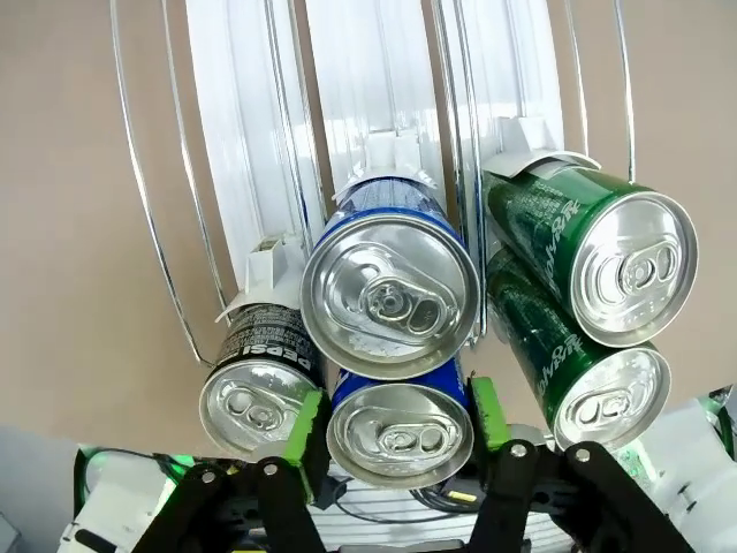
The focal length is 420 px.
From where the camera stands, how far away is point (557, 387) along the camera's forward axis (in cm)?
13.3

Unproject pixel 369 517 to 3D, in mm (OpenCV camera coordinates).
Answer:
(3, 361, 569)

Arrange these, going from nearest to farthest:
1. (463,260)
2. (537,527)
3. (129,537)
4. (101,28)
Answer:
(463,260), (101,28), (129,537), (537,527)

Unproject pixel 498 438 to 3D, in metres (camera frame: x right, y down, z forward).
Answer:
(0.037, 0.044, 0.108)

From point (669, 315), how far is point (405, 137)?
15.8 centimetres

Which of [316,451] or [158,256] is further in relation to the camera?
[158,256]

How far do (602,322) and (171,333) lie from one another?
0.283 metres

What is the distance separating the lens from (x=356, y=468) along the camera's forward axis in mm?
133

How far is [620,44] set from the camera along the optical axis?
0.653 ft

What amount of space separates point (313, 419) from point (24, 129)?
0.315 m

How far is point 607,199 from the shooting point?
0.106 m

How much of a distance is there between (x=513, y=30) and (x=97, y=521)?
2.207 ft

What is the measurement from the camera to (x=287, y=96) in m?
0.220

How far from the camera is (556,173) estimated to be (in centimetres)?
15.0

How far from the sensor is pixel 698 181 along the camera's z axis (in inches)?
8.99

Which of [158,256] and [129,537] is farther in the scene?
[129,537]

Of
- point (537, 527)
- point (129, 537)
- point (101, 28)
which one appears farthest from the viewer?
point (537, 527)

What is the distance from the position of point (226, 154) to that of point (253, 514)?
0.659 feet

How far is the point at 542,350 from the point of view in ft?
0.507

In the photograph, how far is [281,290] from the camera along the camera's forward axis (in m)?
0.212

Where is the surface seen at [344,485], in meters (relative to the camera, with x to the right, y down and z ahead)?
(-0.032, 0.286, 0.539)

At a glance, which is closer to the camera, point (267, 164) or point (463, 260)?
point (463, 260)

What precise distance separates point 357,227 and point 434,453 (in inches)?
3.01
